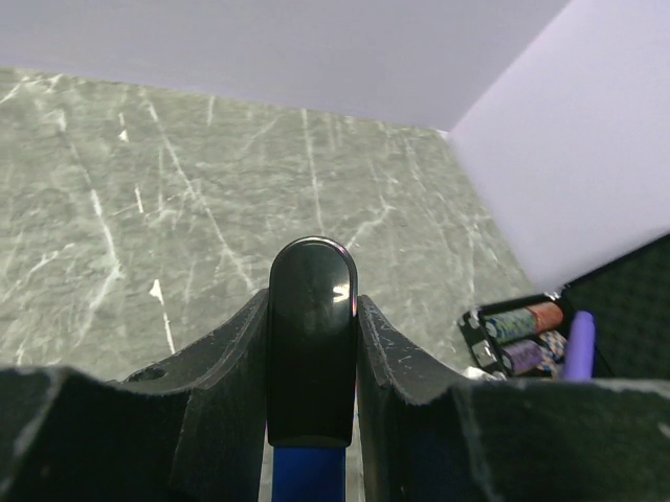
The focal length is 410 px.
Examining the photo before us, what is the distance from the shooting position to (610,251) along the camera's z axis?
2.083 ft

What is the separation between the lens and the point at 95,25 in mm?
436

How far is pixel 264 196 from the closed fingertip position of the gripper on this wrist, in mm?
384

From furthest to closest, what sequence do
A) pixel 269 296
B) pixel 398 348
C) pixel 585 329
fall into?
pixel 585 329 → pixel 269 296 → pixel 398 348

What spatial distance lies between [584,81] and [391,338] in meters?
0.73

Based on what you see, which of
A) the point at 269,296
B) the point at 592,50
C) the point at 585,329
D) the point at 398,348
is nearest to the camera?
the point at 398,348

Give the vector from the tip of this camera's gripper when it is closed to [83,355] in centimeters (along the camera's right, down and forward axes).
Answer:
(-19.6, 6.4, 17.8)

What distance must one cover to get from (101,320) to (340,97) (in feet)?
1.62

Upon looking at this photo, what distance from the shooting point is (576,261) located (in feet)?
2.22

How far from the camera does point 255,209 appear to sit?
0.50 m

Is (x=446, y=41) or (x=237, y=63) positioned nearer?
(x=237, y=63)

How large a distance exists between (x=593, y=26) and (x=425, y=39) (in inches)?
10.52

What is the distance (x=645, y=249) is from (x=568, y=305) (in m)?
0.13

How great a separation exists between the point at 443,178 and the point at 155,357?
582 millimetres

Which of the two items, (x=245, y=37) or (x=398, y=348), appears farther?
(x=245, y=37)

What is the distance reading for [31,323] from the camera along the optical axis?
0.32 m

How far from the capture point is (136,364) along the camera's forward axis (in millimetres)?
343

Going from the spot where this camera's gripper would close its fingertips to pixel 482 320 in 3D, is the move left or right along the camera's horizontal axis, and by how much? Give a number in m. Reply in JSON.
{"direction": "right", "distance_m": 0.199}

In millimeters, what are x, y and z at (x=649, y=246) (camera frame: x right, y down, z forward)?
(446, -10, 572)

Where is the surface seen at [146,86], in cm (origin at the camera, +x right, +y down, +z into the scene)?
(-23.8, -21.3, 51.5)

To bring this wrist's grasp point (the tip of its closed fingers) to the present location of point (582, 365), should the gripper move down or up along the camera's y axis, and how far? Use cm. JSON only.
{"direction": "down", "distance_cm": 13.1}

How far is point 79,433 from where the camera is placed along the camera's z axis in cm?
3.1

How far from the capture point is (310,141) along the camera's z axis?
616mm

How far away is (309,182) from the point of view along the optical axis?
56.8 centimetres

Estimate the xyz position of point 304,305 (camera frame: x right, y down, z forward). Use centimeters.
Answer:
(-0.9, 1.6, 12.2)

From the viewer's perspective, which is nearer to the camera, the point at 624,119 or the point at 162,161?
the point at 162,161

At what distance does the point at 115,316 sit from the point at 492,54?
710 mm
